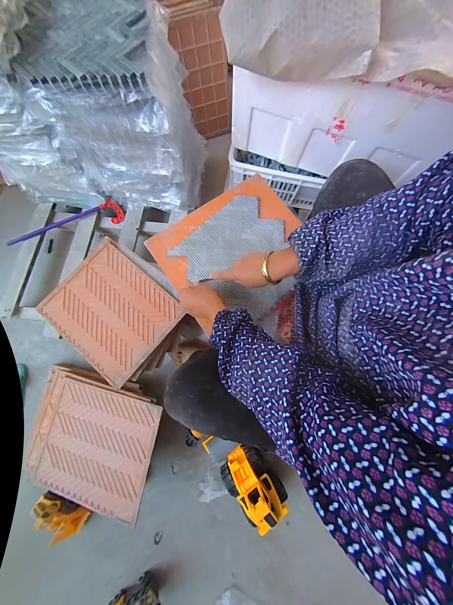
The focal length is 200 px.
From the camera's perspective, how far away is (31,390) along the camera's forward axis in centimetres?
64.7

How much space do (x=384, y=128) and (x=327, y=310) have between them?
442 mm

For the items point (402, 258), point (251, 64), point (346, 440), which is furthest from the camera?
point (251, 64)

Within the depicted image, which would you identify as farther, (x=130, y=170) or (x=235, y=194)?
(x=130, y=170)

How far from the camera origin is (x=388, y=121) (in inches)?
16.31

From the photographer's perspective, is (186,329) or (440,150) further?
(186,329)

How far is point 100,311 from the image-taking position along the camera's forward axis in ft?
1.86

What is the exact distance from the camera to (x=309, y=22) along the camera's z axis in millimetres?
324

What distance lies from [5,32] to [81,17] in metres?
0.14

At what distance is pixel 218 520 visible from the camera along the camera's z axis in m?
0.54

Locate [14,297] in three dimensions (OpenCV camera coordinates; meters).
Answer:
(-0.679, -0.016, 0.637)

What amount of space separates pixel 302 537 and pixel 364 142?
3.437 feet

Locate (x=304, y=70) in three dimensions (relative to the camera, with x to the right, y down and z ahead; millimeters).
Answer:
(145, -429, 368)

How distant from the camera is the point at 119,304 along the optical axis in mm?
575

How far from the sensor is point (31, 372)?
0.66 meters

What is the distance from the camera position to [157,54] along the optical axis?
41.9cm

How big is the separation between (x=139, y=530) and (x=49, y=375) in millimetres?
513

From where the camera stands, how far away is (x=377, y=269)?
309mm

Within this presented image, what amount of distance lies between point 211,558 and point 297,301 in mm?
693

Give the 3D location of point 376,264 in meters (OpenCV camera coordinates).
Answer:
(0.234, -0.059, 0.311)

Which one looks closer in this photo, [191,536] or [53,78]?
[53,78]

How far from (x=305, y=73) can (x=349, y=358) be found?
1.693 ft

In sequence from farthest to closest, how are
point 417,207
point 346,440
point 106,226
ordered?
point 106,226 → point 417,207 → point 346,440
